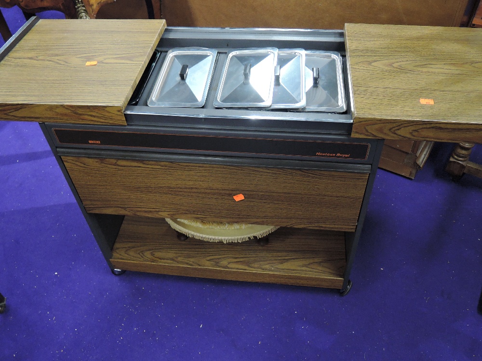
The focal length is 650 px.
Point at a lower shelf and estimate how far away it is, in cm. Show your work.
Position in the image: (234, 258)
Opposite edges: (114, 247), (343, 262)
Apparent size = sqrt((343 - 114)^2 + (262 - 247)^2) = 229 px
Real size ≈ 75.4 cm
Distance from the camera = focal length * real size / apparent size = 650 * 75.4 / 229 = 214.0 cm
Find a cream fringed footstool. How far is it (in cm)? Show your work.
Position in the image: (220, 230)
Opposite edges: (169, 225), (278, 227)
Apparent size = sqrt((278 - 169)^2 + (227 - 225)^2) = 109 px
Real size ≈ 35.1 cm
Distance from the camera = focal length * real size / apparent size = 650 * 35.1 / 109 = 209.3 cm
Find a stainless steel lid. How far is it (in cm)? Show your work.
Position in the image: (184, 78)
Opposite edges: (159, 106), (209, 49)
Apparent size = sqrt((209 - 159)^2 + (106 - 49)^2) = 76 px
Real size ≈ 20.7 cm
Distance from the camera = focal length * real size / apparent size = 650 * 20.7 / 76 = 177.0 cm
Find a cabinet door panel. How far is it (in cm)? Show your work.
Position in the image: (218, 192)
Opposite edges: (73, 183), (360, 202)
Apparent size = sqrt((360 - 73)^2 + (202 - 183)^2) = 288 px
Real size ≈ 80.4 cm
Distance from the camera = focal length * real size / apparent size = 650 * 80.4 / 288 = 181.5 cm
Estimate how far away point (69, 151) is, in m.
1.77
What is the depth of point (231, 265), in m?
2.11
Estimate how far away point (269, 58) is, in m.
1.82
